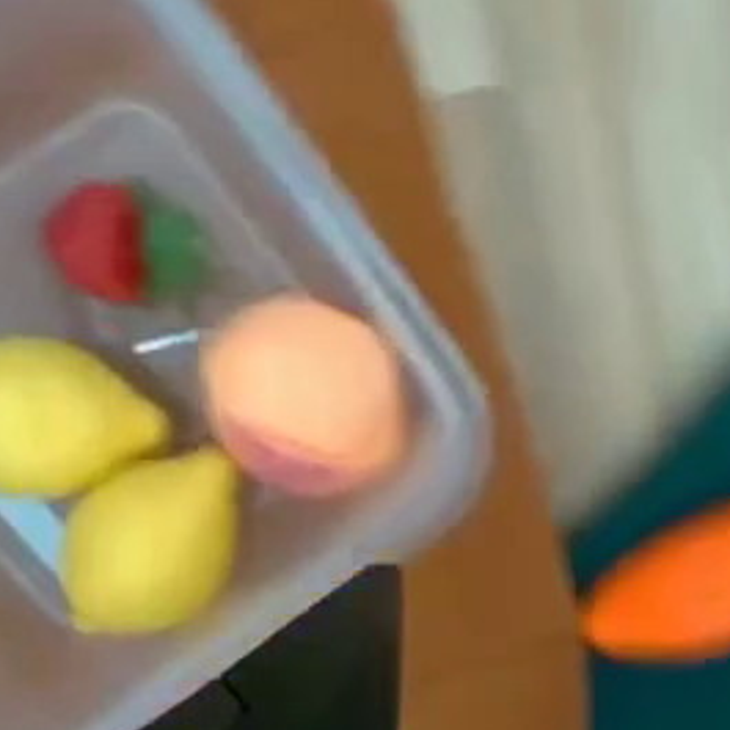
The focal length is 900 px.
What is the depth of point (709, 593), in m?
0.255
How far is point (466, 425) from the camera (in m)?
0.214
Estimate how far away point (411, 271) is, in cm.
26.7
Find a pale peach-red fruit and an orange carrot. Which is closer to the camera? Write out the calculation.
Pale peach-red fruit: pixel (307, 395), depth ≈ 22.6 cm
Orange carrot: pixel (706, 579), depth ≈ 25.5 cm
Compare the depths: 22.6 < 25.5
Closer to the camera: pale peach-red fruit
